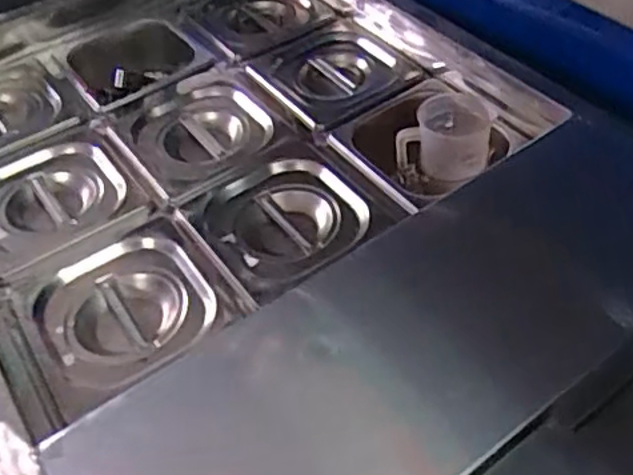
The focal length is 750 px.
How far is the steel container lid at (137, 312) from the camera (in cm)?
64.7
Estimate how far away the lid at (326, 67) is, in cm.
90.1
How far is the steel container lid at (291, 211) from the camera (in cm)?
72.3
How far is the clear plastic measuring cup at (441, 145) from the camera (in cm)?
79.1
